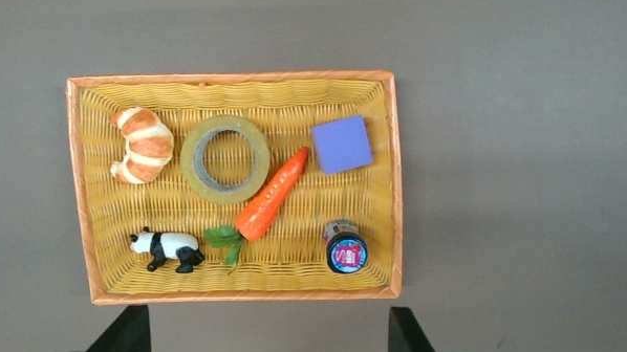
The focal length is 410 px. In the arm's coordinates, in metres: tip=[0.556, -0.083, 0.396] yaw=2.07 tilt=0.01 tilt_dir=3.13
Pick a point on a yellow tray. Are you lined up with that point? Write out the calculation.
Yellow tray: pixel (283, 266)
Where the gripper would land: (285, 201)
Gap right in the picture ≈ -0.005 m
Gap up in the picture ≈ -0.090 m
Picture right, in the arm's axes = (cos(yaw), sin(yaw)) = (cos(2.07), sin(2.07)) = (-0.479, 0.878)
Picture up, in the arm's axes = (-sin(yaw), cos(yaw)) = (-0.878, -0.479)
Move = gap right × picture right + gap up × picture up = -0.005 × (-0.479, 0.878) + (-0.090) × (-0.878, -0.479) = (0.081, 0.039) m
New position = tip + move = (0.556, -0.083) + (0.081, 0.039) = (0.637, -0.044) m
Distance to move = √(0.081² + 0.039²) = 0.090 m
Lined up (within 0.02 m)? 0.090 ≥ 0.02, so no
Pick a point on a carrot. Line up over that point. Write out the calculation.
Carrot: pixel (257, 215)
Where the gripper would land: (285, 201)
Gap right in the picture ≈ -0.037 m
Gap up in the picture ≈ -0.013 m
Picture right, in the arm's axes = (cos(yaw), sin(yaw)) = (cos(2.07), sin(2.07)) = (-0.479, 0.878)
Picture up, in the arm's axes = (-sin(yaw), cos(yaw)) = (-0.878, -0.479)
Move = gap right × picture right + gap up × picture up = -0.037 × (-0.479, 0.878) + (-0.013) × (-0.878, -0.479) = (0.029, -0.026) m
New position = tip + move = (0.556, -0.083) + (0.029, -0.026) = (0.585, -0.109) m
Distance to move = √(0.029² + (-0.026)²) = 0.039 m
Already lined up (within 0.02 m)? 0.039 ≥ 0.02, so no
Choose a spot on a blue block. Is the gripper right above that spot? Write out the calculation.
Blue block: pixel (341, 140)
Where the gripper would land: (285, 201)
Gap right in the picture ≈ 0.069 m
Gap up in the picture ≈ 0.081 m
Picture right, in the arm's axes = (cos(yaw), sin(yaw)) = (cos(2.07), sin(2.07)) = (-0.479, 0.878)
Picture up, in the arm's axes = (-sin(yaw), cos(yaw)) = (-0.878, -0.479)
Move = gap right × picture right + gap up × picture up = 0.069 × (-0.479, 0.878) + 0.081 × (-0.878, -0.479) = (-0.104, 0.022) m
New position = tip + move = (0.556, -0.083) + (-0.104, 0.022) = (0.452, -0.061) m
Distance to move = √((-0.104)² + 0.022²) = 0.106 m
Lined up (within 0.02 m)? 0.106 ≥ 0.02, so no
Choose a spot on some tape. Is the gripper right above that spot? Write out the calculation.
Tape: pixel (215, 193)
Where the gripper would land: (285, 201)
Gap right in the picture ≈ -0.087 m
Gap up in the picture ≈ 0.019 m
Picture right, in the arm's axes = (cos(yaw), sin(yaw)) = (cos(2.07), sin(2.07)) = (-0.479, 0.878)
Picture up, in the arm's axes = (-sin(yaw), cos(yaw)) = (-0.878, -0.479)
Move = gap right × picture right + gap up × picture up = -0.087 × (-0.479, 0.878) + 0.019 × (-0.878, -0.479) = (0.025, -0.085) m
New position = tip + move = (0.556, -0.083) + (0.025, -0.085) = (0.581, -0.168) m
Distance to move = √(0.025² + (-0.085)²) = 0.089 m
Lined up (within 0.02 m)? 0.089 ≥ 0.02, so no
